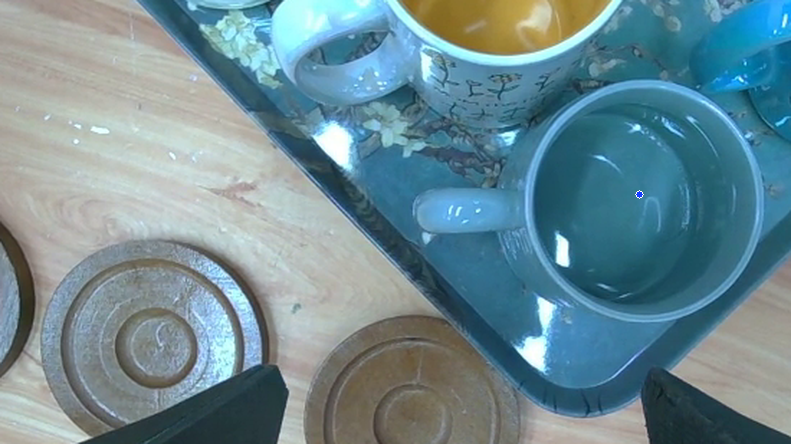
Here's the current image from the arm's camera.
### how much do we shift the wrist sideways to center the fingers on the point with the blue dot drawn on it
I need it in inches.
3.4 inches to the right

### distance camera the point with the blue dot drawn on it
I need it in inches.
12.3 inches

